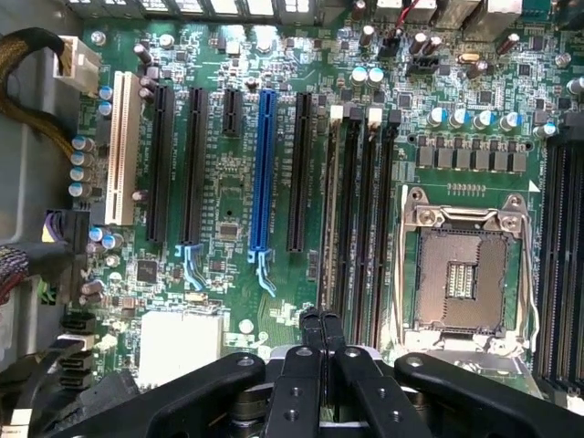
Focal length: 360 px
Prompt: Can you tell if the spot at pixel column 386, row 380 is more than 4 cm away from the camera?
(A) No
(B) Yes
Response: (B)

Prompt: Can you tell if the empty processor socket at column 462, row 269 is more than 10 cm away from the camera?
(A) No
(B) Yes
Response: (B)

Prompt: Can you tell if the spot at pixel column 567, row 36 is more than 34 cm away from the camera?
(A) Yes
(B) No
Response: (B)

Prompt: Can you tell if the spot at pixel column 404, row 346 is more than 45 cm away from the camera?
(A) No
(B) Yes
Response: (A)

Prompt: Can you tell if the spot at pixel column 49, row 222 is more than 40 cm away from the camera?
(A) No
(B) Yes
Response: (A)

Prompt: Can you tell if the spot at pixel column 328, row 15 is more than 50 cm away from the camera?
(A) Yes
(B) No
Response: (B)

